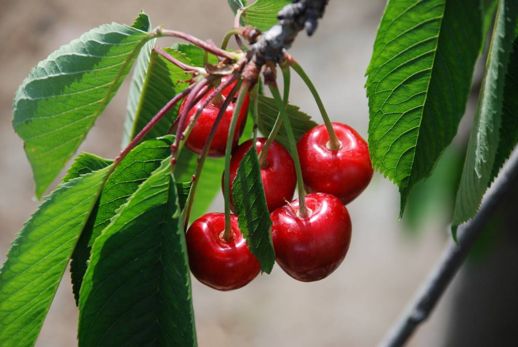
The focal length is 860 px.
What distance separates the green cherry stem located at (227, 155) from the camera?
24.4 centimetres
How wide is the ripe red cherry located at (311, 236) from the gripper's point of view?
2.5 centimetres
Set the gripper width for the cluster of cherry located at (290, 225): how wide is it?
6.5 centimetres
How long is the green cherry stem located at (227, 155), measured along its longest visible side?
4.5 centimetres
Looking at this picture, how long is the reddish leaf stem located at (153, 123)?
3.2 centimetres
